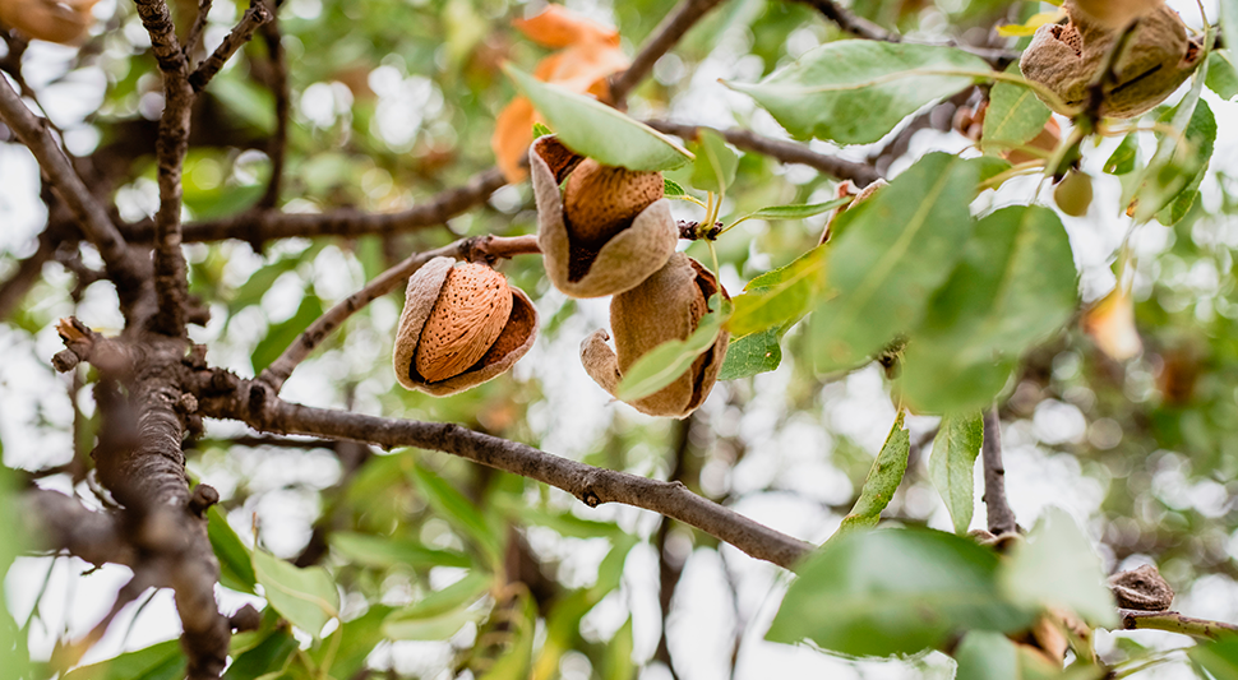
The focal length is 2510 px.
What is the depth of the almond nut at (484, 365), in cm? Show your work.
Edge pixels: (397, 327), (539, 326)
Physical size: about 3.5 cm
Size in pixels = sqrt((539 - 397)^2 + (327 - 326)^2) = 142 px
Depth = focal length * physical size / size in pixels = 2510 * 3.5 / 142 = 61.9 cm
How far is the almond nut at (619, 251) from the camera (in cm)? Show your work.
Edge pixels: (557, 137), (557, 288)
Physical size: about 3.5 cm
Size in pixels = 288 - 137 = 151 px
Depth = focal length * physical size / size in pixels = 2510 * 3.5 / 151 = 58.2 cm
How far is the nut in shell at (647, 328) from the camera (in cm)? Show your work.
Edge pixels: (706, 269), (615, 397)
Physical size: about 3.7 cm
Size in pixels = sqrt((706 - 615)^2 + (397 - 269)^2) = 157 px
Depth = focal length * physical size / size in pixels = 2510 * 3.7 / 157 = 59.2 cm
